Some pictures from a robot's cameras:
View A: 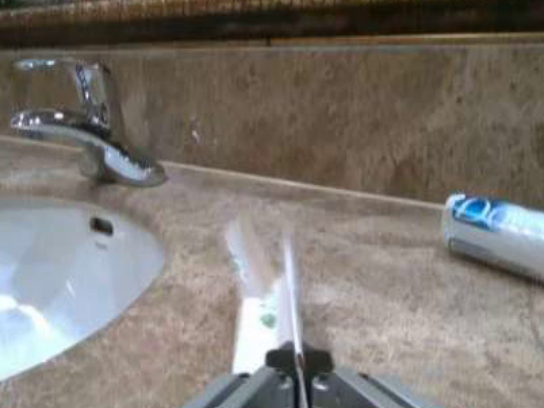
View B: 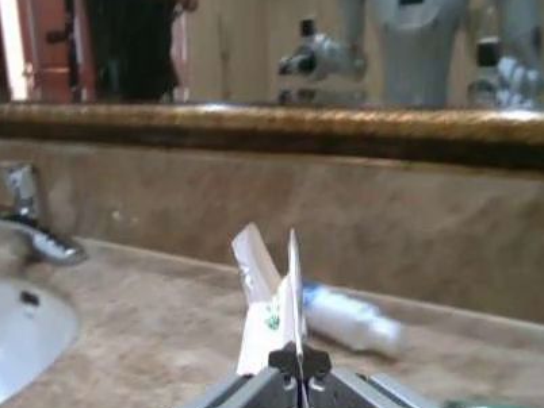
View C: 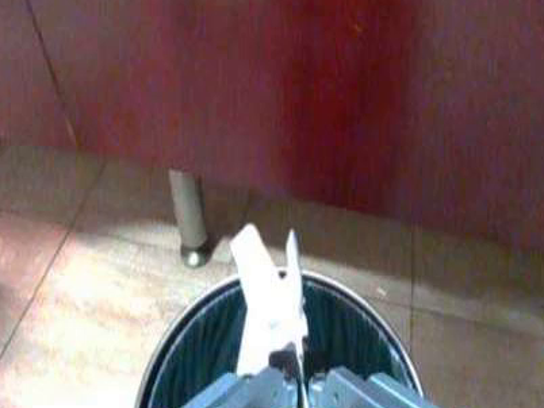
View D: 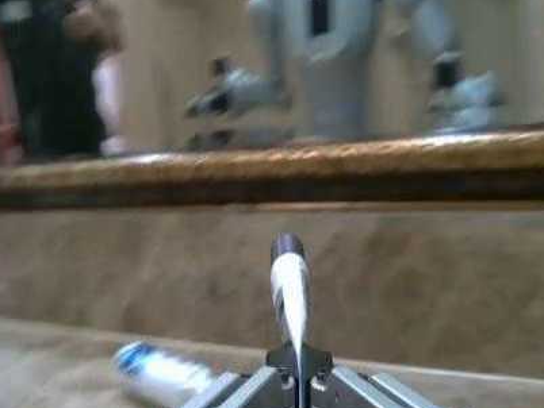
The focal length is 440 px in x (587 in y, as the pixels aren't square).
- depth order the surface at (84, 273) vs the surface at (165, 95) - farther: the surface at (165, 95)
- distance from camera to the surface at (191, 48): 102.1 inches
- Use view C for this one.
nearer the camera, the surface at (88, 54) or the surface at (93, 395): the surface at (88, 54)
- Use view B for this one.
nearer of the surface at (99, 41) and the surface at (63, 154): the surface at (63, 154)
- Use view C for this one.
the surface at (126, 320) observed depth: 28.3 inches
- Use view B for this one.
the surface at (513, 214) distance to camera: 17.7 inches
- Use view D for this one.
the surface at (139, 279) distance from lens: 20.4 inches
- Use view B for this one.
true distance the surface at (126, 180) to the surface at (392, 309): 16.4 inches
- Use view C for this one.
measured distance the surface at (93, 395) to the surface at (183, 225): 9.3 inches
